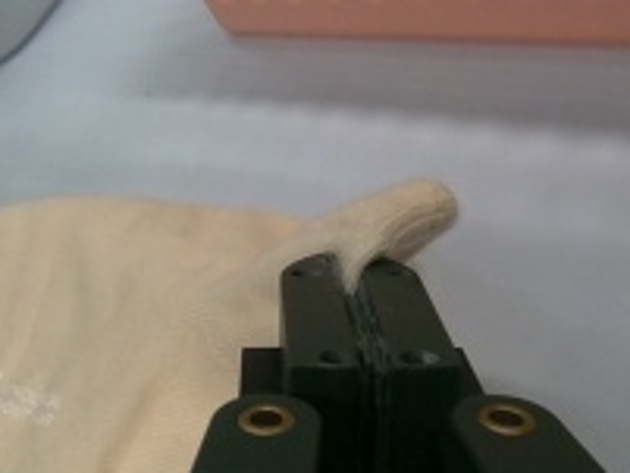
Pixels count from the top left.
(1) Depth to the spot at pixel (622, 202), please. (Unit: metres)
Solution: 0.151 metres
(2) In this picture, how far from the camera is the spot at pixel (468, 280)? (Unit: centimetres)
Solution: 15.3 centimetres
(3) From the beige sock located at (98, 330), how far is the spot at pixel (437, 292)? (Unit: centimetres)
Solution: 9.0 centimetres
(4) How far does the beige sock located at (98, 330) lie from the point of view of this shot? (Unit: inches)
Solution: 7.1 inches
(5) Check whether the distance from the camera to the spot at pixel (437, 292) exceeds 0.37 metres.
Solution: no
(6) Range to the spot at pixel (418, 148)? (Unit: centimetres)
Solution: 18.5 centimetres
